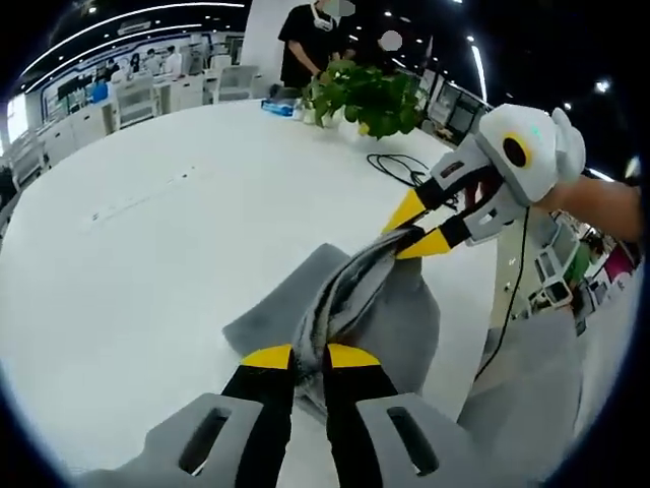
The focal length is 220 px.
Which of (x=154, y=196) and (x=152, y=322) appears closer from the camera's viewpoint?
(x=152, y=322)

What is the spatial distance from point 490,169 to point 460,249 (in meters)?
0.304

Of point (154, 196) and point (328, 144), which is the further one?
point (328, 144)

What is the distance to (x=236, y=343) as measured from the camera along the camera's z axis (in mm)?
188

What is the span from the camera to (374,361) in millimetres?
86

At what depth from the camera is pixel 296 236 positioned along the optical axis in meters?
0.308

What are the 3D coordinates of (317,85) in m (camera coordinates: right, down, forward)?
(-0.004, -0.518, 0.549)

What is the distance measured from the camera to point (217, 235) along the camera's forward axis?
274 millimetres

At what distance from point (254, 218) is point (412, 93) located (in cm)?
62.4

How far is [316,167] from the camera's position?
468mm

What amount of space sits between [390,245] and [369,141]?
655 millimetres

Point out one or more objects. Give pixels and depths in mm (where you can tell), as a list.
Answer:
- potted green plant (371, 97): 490 mm
- grey towel (391, 305)
- white table (152, 234): 245 mm
- black cable (401, 168)
- person (315, 41)

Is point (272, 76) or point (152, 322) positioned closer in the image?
point (152, 322)

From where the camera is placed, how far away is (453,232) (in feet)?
0.542

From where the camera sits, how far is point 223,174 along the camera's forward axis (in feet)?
1.224

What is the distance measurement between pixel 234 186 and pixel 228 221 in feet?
0.303

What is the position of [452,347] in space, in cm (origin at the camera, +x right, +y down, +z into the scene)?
(19.0, 14.0, 23.9)

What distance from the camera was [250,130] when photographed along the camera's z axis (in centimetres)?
55.2
